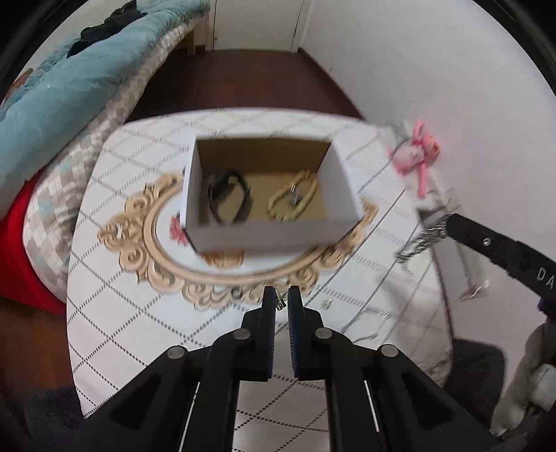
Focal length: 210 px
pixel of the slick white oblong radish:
not in view
